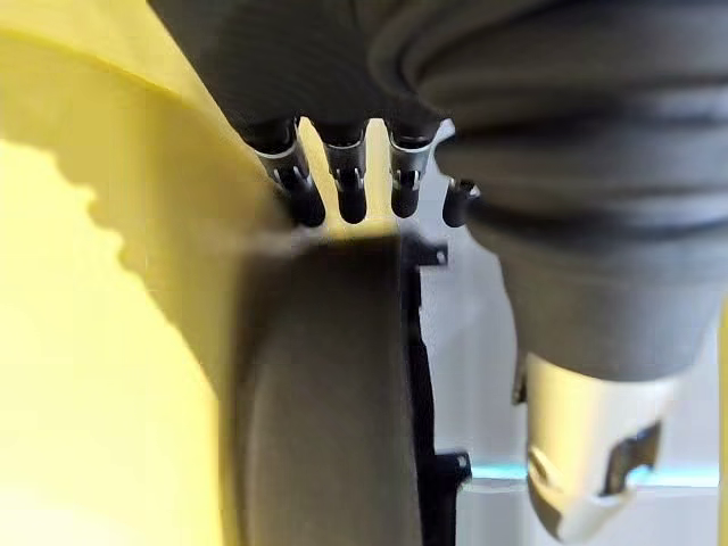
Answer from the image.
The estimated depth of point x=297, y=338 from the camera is 5.4 inches.
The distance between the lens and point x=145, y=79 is 4.8 inches.
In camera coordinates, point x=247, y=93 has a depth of 3.2 inches.
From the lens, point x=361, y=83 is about 2.9 inches away.
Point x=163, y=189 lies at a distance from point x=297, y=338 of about 2.7 inches.
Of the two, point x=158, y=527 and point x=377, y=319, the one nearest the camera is point x=158, y=527.
